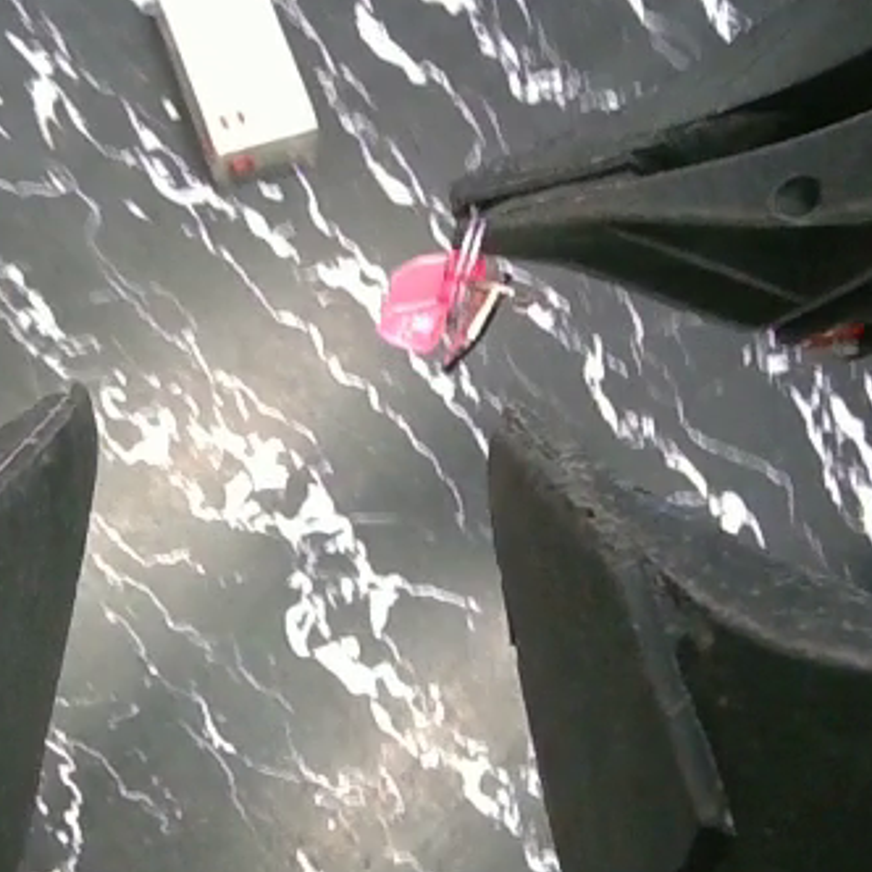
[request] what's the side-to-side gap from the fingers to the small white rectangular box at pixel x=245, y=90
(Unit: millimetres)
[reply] left by 27 mm
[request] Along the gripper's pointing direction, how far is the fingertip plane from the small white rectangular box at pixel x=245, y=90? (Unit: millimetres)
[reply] ~319 mm
